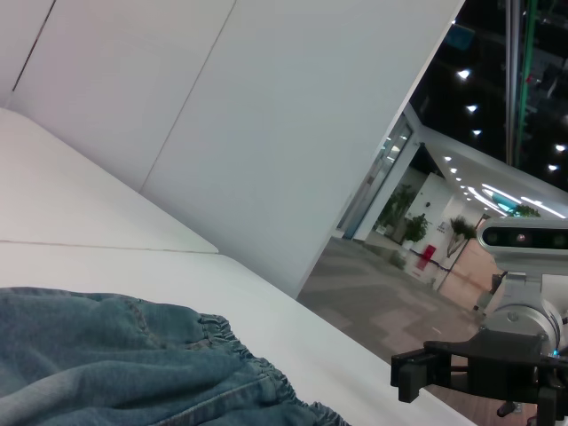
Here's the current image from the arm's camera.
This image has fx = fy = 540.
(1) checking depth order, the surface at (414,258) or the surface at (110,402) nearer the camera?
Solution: the surface at (110,402)
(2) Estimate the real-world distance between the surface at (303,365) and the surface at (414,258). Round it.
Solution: approximately 475 cm
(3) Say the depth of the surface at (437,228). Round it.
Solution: approximately 515 cm
